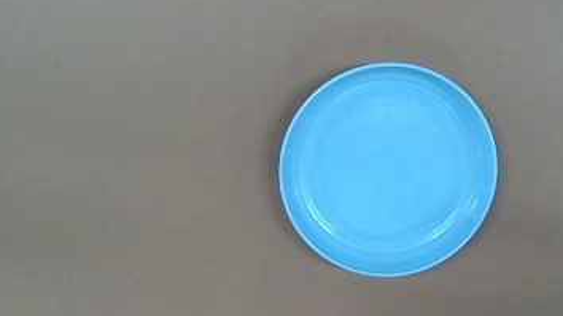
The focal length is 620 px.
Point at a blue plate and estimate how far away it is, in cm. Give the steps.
Location: (387, 156)
Endpoints: (280, 169), (496, 169)
Span in the image = 496 − 280 = 216 px
Physical span ≈ 19.7 cm
Distance from the camera = focal length × physical span / span in the image = 620 × 19.7 / 216 = 56.5 cm
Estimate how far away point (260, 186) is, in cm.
58.1
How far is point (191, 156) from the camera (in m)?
0.573
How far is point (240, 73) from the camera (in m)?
0.552
